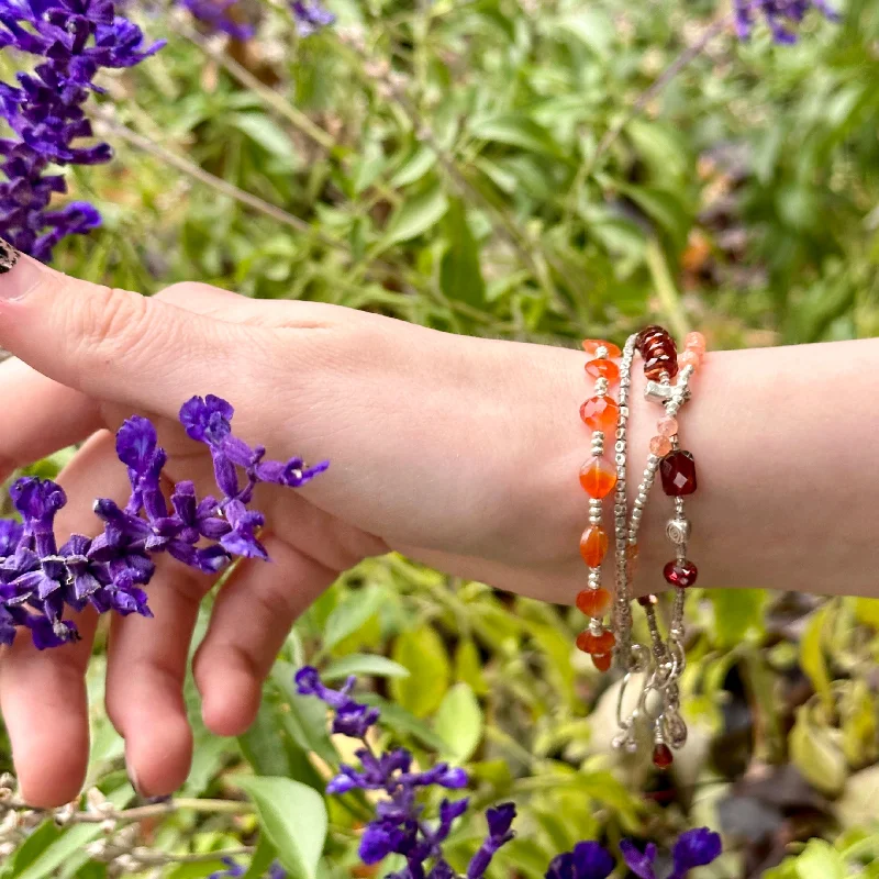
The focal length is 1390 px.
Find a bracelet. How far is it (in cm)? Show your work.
Location: (626, 541)
Edge pixels: (653, 326), (656, 765)
Span in the image = sqrt((656 - 653)**2 + (765 - 326)**2) = 439 px
Physical span ~ 10.3 cm
Distance = focal length * physical span / span in the image = 1390 * 10.3 / 439 = 32.6 cm
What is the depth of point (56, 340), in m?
0.297
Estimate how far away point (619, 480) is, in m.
0.316
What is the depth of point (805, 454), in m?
0.309
